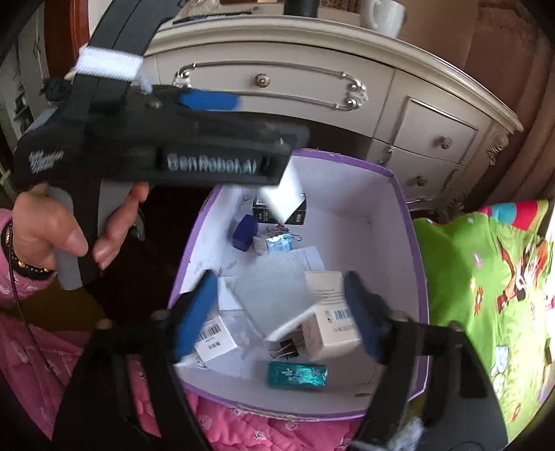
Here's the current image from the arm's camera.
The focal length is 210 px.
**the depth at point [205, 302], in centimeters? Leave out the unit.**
9.7

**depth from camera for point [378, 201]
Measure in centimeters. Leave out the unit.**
32.2

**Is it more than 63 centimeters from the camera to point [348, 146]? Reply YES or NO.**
NO.

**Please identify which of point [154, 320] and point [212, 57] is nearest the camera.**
point [154, 320]

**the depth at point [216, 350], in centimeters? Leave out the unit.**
17.3

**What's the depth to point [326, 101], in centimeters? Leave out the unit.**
34.2

